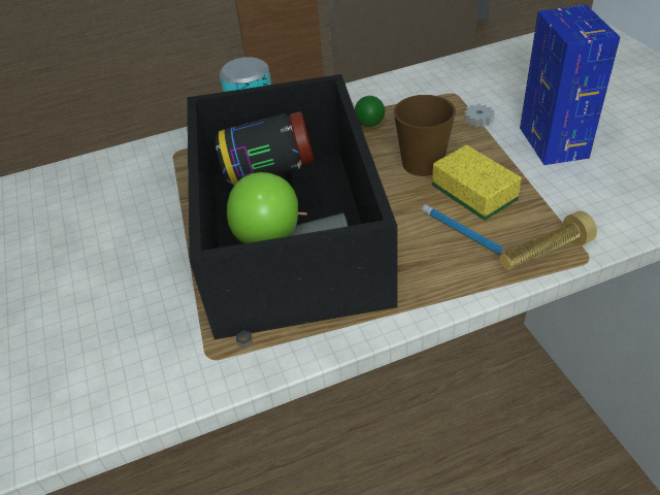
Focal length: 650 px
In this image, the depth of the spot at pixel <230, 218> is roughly 658 mm.
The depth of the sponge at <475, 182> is 790 mm.
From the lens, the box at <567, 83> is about 778 mm away.
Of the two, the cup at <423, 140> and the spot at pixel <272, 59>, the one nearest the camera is the cup at <423, 140>.
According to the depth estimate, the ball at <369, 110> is 923 mm from the camera.
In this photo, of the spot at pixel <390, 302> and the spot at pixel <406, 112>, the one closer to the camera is the spot at pixel <390, 302>.
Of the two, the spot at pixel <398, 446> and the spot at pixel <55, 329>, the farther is the spot at pixel <398, 446>.
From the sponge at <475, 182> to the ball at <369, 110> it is 214 mm.
